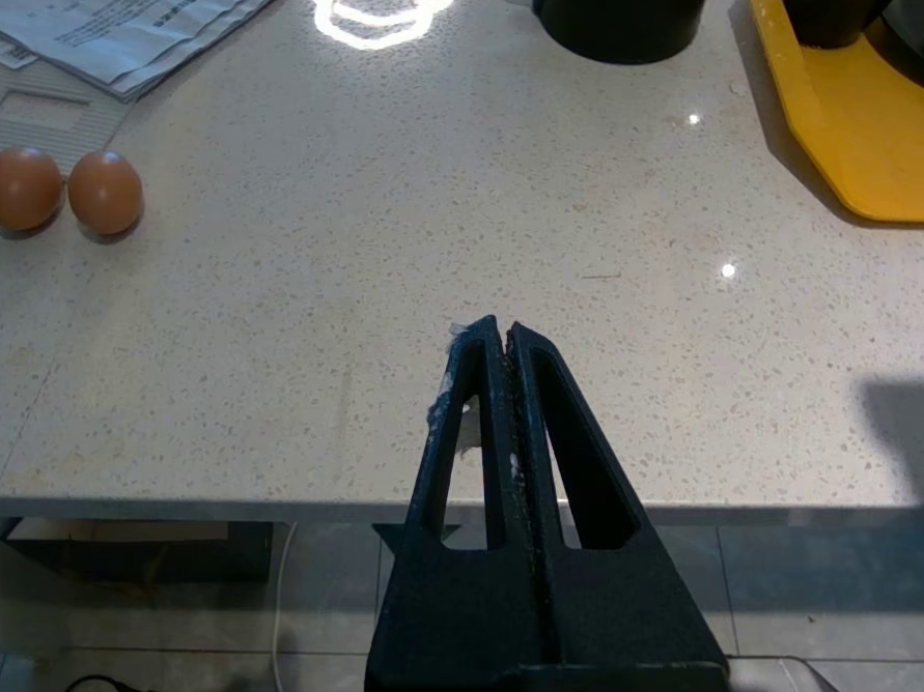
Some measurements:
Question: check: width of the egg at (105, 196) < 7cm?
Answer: yes

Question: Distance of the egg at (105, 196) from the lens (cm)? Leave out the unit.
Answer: 42.7

